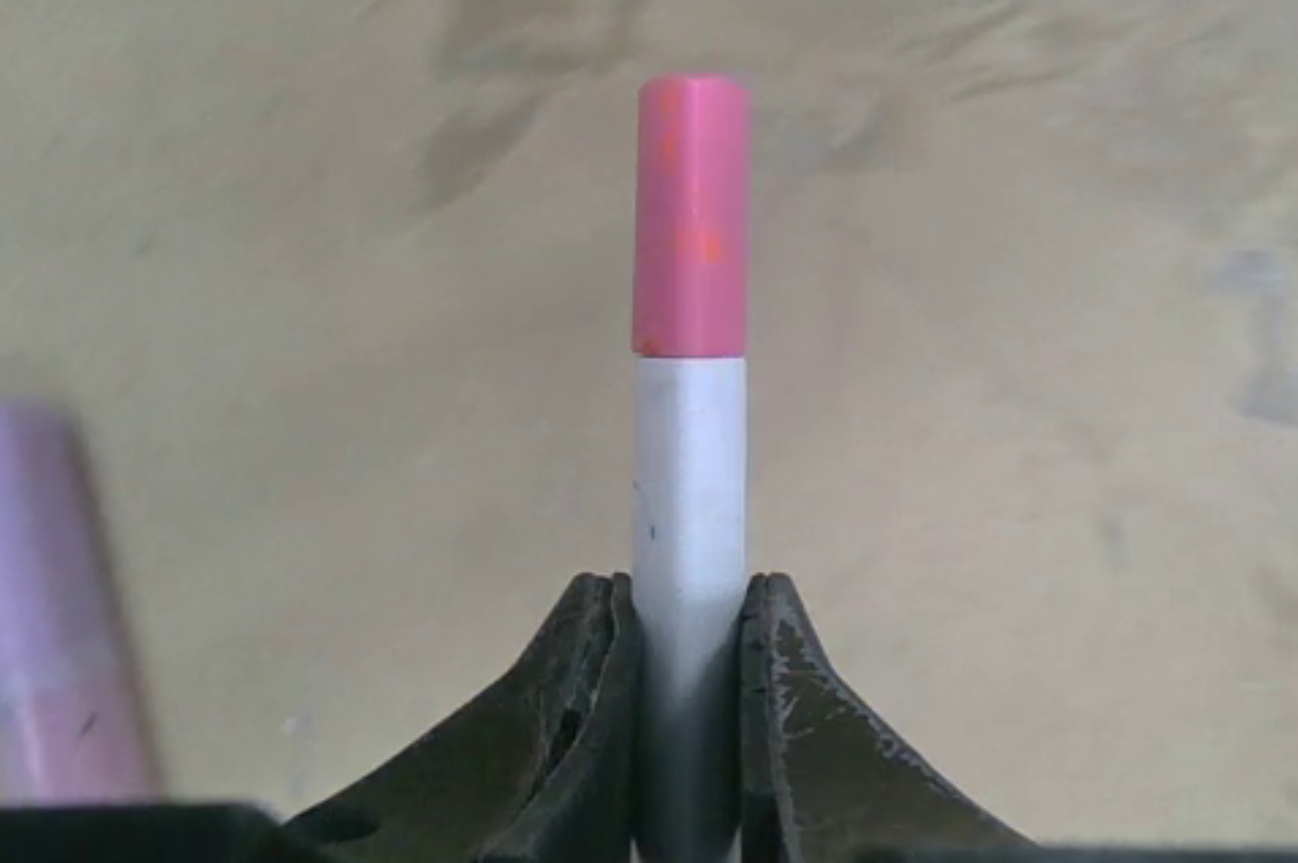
Operator: what is distance of the pink cap seen at [688, 299] to the camera
Robot: 12.6 centimetres
Operator: Length of the pink cap seen at [688, 299]?
Robot: 3.0 centimetres
Operator: Planning a pinch grasp on the pink cap seen at [688, 299]: how wide is it?
Robot: 1.2 centimetres
